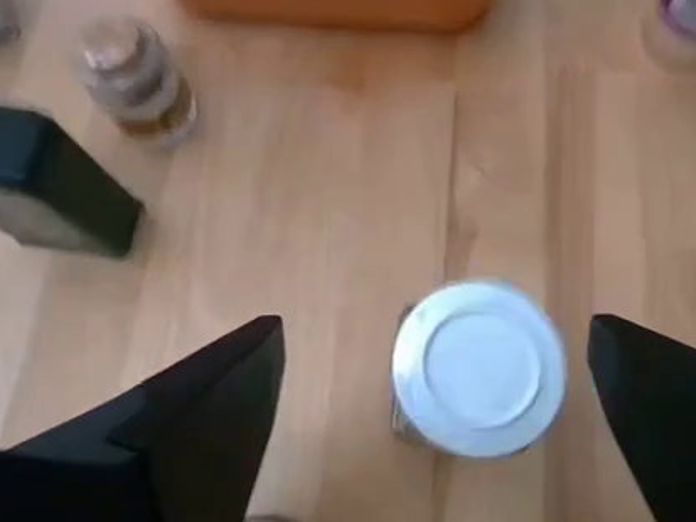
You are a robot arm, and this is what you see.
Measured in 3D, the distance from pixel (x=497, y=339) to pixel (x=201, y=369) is 0.084 m.
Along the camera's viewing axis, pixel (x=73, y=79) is 0.296 m out.
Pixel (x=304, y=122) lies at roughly 0.280 m from the camera.
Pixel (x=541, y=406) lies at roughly 0.133 m from the camera.
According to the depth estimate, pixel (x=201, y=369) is 0.081 m from the camera.
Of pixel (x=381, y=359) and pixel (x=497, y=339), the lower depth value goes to pixel (x=497, y=339).
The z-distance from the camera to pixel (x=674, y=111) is 0.270 m.
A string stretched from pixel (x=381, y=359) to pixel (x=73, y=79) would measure 0.220 m.
